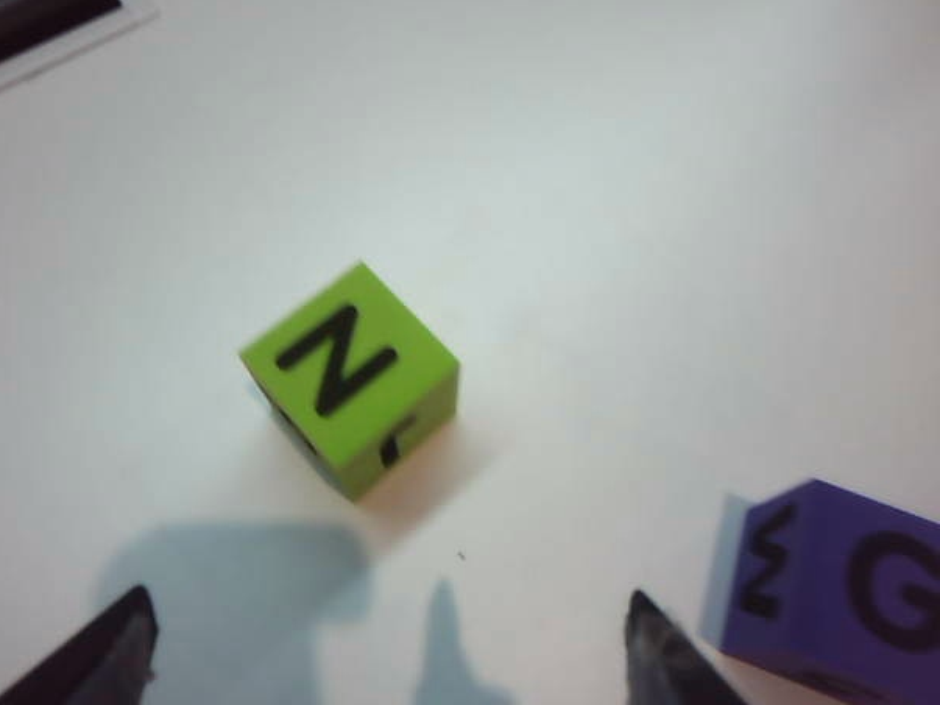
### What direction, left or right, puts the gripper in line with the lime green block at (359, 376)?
Looks like left.

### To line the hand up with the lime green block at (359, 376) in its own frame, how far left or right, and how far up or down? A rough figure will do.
It's 2 cm to the left and 4 cm down in the gripper's frame.

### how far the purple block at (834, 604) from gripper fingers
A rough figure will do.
About 15 cm from the purple block at (834, 604).

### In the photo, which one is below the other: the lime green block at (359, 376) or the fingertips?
The fingertips appear below the lime green block at (359, 376) in the photo.

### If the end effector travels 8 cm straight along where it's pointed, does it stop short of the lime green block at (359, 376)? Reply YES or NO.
YES

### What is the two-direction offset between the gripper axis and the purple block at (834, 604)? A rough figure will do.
The in-plane displacement from the gripper axis to the purple block at (834, 604) amounts to 11 cm to the right and 8 cm down.

